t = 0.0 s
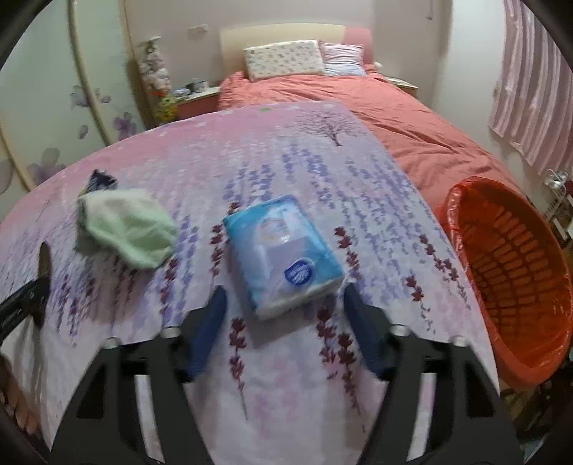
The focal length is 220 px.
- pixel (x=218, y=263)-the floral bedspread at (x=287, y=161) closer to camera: pixel (x=218, y=263)
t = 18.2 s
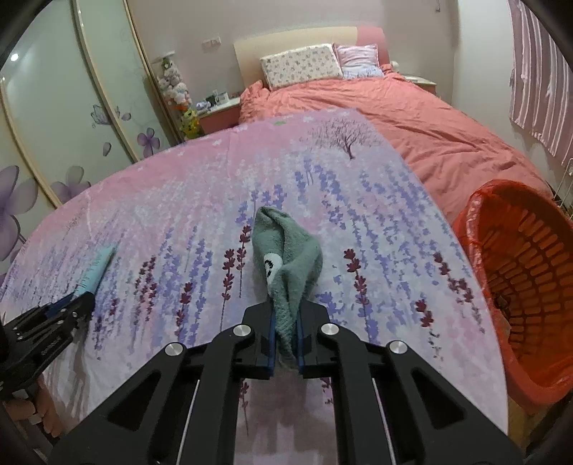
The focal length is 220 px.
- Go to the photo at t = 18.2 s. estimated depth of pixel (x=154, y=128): 1.59 meters
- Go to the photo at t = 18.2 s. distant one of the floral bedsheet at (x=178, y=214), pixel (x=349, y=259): the floral bedsheet at (x=178, y=214)
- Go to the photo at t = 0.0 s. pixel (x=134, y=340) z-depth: 0.11 meters
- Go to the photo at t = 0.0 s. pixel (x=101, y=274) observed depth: 0.15 meters
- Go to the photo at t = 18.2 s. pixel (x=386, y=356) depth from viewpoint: 0.06 meters
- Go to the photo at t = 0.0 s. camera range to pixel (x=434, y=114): 1.06 meters
